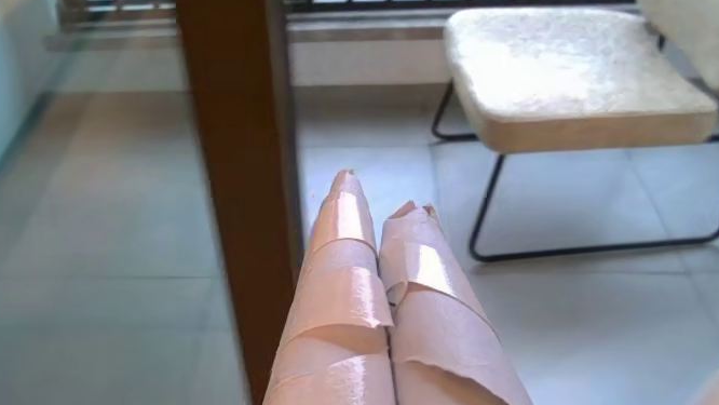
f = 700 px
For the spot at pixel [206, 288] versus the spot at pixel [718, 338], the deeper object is the spot at pixel [718, 338].
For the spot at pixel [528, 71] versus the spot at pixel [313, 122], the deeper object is the spot at pixel [313, 122].
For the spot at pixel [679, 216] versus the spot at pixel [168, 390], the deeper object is the spot at pixel [679, 216].
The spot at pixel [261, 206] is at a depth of 73 cm.
